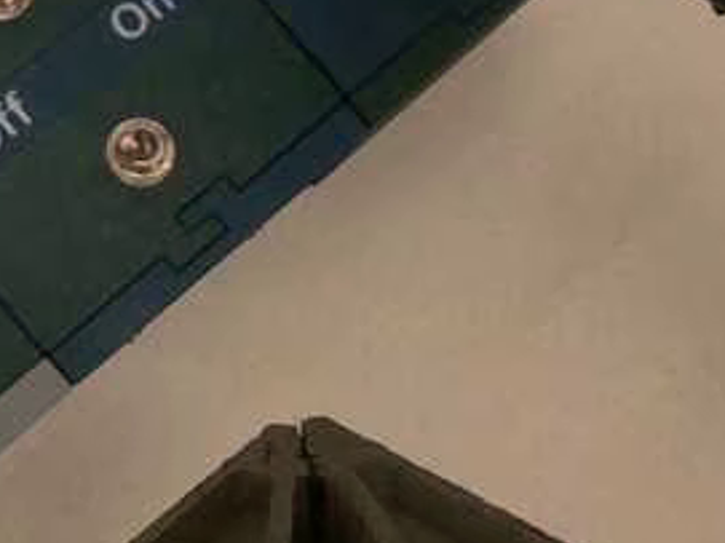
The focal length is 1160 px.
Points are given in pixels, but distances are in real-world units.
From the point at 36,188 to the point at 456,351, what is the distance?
168mm

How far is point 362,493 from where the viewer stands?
11.2 cm

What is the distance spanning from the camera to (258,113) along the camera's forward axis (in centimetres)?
29.3

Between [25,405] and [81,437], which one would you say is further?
[81,437]

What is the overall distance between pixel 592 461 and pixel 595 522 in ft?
0.067

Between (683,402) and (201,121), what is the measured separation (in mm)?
213

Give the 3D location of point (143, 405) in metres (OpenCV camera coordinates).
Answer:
(-0.070, 0.043, 0.363)

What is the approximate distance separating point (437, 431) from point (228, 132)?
0.474ft

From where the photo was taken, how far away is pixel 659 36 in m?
0.428

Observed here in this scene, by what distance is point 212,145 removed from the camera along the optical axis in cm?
28.9

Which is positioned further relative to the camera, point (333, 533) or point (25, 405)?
point (25, 405)

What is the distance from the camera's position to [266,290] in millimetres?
378

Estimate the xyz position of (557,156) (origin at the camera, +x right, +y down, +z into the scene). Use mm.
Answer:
(66, -40, 412)

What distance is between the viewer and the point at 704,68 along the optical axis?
0.431 m

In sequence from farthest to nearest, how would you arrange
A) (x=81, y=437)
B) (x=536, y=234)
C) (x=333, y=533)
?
(x=536, y=234) → (x=81, y=437) → (x=333, y=533)

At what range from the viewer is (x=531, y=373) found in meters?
0.401

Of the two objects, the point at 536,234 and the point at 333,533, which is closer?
the point at 333,533

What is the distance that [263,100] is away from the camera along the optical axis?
0.294 metres

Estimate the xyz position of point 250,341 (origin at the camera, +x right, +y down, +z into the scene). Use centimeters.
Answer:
(-3.7, 2.3, 37.5)

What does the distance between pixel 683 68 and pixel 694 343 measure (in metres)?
0.098

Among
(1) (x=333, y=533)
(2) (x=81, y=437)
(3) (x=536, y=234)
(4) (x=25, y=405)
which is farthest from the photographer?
(3) (x=536, y=234)

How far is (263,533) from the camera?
0.103 meters

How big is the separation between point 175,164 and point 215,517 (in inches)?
7.48
